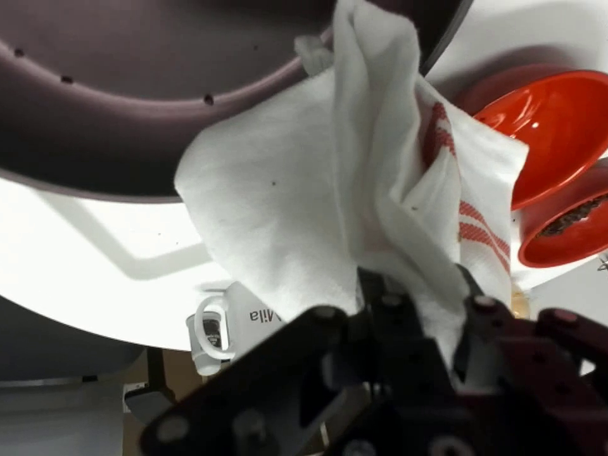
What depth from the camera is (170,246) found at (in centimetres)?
45.3

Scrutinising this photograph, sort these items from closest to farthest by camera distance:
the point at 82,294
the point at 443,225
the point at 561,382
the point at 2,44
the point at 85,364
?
the point at 561,382 < the point at 443,225 < the point at 2,44 < the point at 82,294 < the point at 85,364

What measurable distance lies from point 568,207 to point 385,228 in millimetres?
398

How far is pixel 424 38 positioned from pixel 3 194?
1.055 ft

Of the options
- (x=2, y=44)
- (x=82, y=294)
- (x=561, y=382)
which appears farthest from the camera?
(x=82, y=294)

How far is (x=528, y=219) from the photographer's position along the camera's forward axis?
0.49 meters

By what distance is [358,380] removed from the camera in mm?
123

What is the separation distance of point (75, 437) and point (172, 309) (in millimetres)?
814

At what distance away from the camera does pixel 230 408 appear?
8.7 cm

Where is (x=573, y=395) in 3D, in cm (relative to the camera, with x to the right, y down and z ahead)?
(5.1, 3.1, 8.5)

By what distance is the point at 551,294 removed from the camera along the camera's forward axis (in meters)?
1.33

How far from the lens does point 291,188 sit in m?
0.17

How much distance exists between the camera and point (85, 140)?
294 mm

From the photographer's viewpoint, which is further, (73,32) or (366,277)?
(73,32)

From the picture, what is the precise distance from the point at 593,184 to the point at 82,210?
0.48 m

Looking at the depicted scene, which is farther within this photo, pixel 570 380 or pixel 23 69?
pixel 23 69

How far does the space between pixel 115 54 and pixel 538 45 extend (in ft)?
0.96

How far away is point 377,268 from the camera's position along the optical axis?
13.9 cm

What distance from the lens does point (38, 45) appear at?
0.26 meters

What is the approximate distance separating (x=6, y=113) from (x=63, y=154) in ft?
0.12

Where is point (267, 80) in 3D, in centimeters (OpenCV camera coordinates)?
(-2.4, -9.7, 30.8)

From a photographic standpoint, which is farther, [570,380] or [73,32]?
[73,32]

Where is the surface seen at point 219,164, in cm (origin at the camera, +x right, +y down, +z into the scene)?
(-3.2, -2.4, 17.8)
